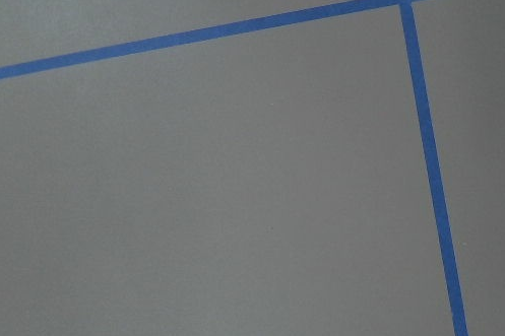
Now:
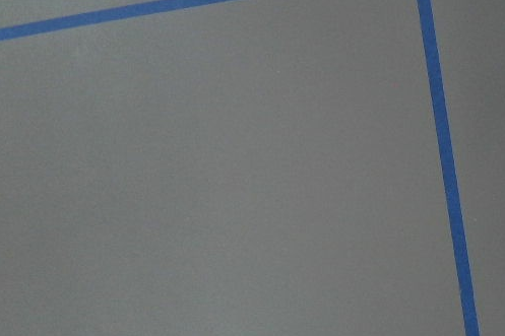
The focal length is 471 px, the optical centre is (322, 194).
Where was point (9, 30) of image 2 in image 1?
[13, 69]
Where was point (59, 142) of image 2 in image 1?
[62, 175]
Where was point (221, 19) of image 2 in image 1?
[216, 54]
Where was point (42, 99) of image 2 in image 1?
[45, 134]
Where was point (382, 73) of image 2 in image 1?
[372, 102]
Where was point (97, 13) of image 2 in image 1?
[97, 51]
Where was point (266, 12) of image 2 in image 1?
[260, 47]
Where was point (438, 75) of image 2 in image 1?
[426, 103]
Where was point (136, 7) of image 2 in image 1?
[135, 44]
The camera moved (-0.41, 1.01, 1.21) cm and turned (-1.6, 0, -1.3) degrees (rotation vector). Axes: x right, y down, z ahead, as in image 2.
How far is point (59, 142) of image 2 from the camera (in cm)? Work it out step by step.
Same point in image 1: (62, 175)
Lens distortion: small
With the camera's turn undone = (62, 175) rotated by (1.6, 0, 1.3) degrees = (62, 156)
Shift in y = 156 - 142 = 14 px
Pixels from centre = 156 - 194 = -38 px
Depth = (focal length * move down - pixels from centre * move ahead) / shift = (471 * 1.01 - (-38) * 1.21) / 14 = (475.71 - (-45.98)) / 14 = 521.69 / 14 = 37.3 cm
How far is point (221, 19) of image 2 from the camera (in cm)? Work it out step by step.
Same point in image 1: (216, 54)
Lens distortion: small
With the camera's turn undone = (216, 54) rotated by (1.6, 0, 1.3) degrees = (218, 37)
Shift in y = 37 - 19 = 18 px
Pixels from centre = 37 - 194 = -157 px
Depth = (focal length * move down - pixels from centre * move ahead) / shift = (471 * 1.01 - (-157) * 1.21) / 18 = (475.71 - (-189.97)) / 18 = 665.68 / 18 = 37.0 cm
